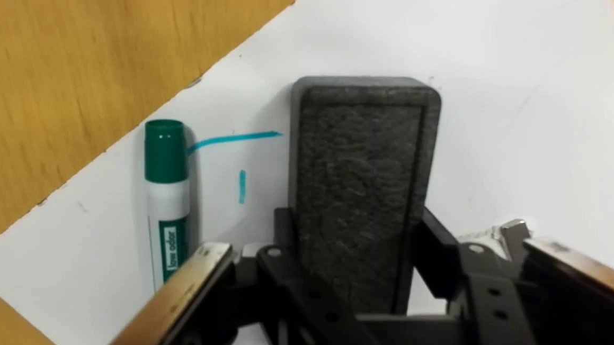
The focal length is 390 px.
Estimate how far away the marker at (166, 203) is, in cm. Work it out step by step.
Actual size ~ 1.7 cm
Opposite edges: (148, 205), (189, 202)
Size in the image = sqrt((189 - 148)**2 + (205 - 202)**2) = 41 px
Distance from the camera = focal length * actual size / size in the image = 390 * 1.7 / 41 = 16.2 cm
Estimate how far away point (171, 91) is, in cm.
16.7
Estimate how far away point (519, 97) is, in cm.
16.3
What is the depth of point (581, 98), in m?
0.162
